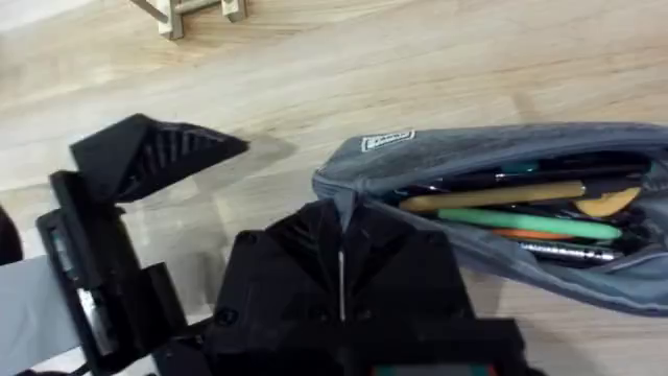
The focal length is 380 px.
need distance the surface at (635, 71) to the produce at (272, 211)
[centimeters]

The camera can't see the produce from here.

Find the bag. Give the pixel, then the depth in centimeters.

(491, 226), 25 cm

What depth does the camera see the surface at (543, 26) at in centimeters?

I'd say 29 cm.

